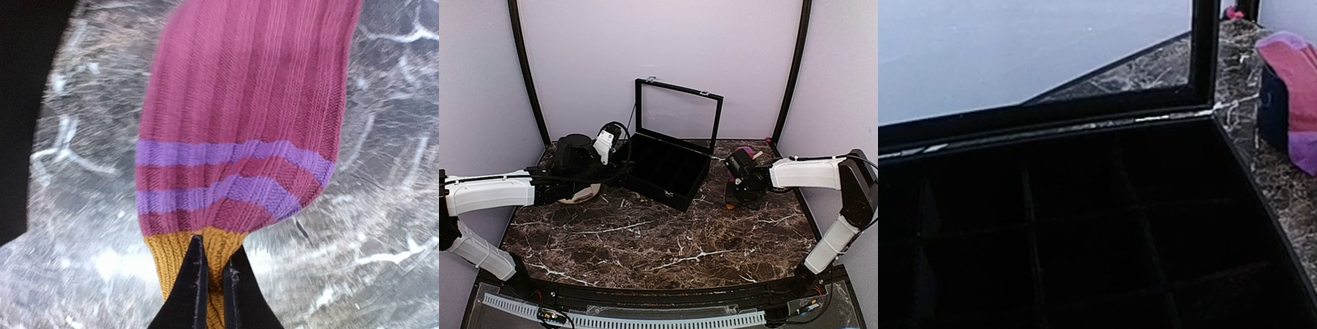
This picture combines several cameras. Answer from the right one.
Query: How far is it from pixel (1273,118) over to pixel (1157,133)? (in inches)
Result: 6.2 in.
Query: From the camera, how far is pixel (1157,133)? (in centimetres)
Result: 43.2 cm.
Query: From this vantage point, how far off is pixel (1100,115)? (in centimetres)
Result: 43.3 cm.
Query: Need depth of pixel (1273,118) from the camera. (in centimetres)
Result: 51.2 cm.
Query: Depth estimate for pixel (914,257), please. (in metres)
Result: 0.358 m.
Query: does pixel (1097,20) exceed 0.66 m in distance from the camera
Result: No.
